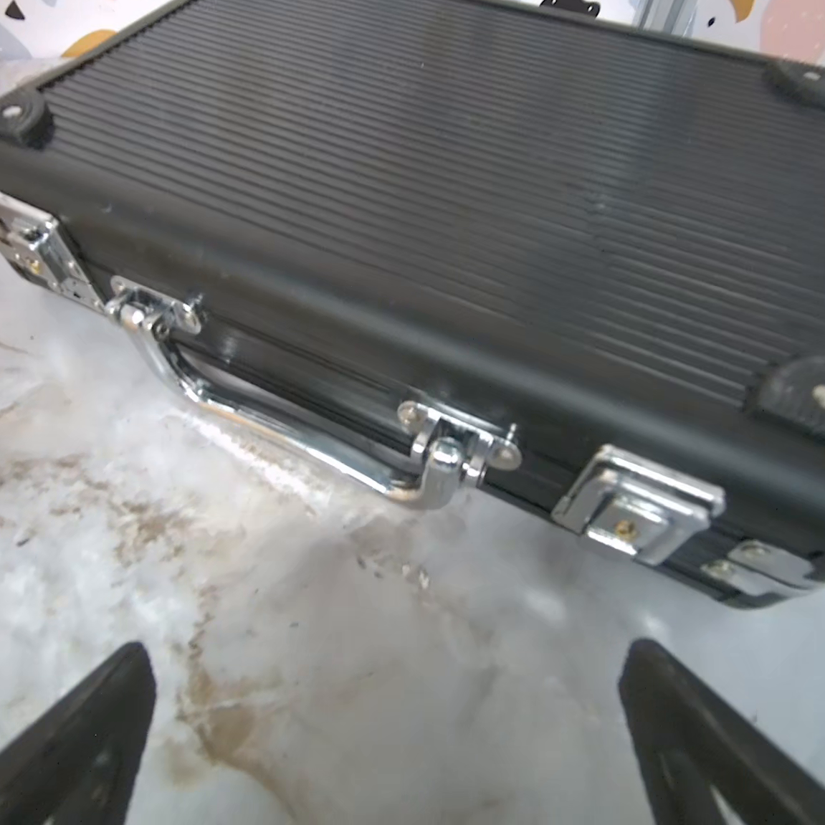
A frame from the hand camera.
Centering the tool tip on the black ribbed hard case located at [537, 213] calls for a sideways translation of 4.2 centimeters to the right.
Moving straight along its axis, the tool tip reaches the level of the black ribbed hard case located at [537, 213] after 8.7 centimeters.
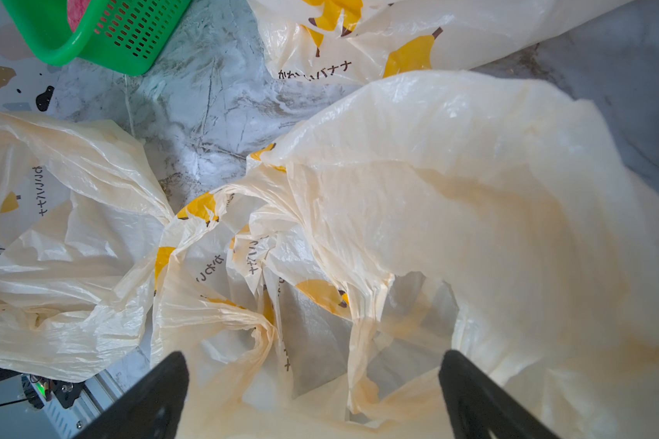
Centering the tool tip on the knotted cream plastic bag located at [363, 207] calls for a sideways translation of 2.6 centimeters to the right.
Moving straight along its axis, the tool tip reaches the level of the knotted cream plastic bag located at [363, 207] after 7.2 centimeters.
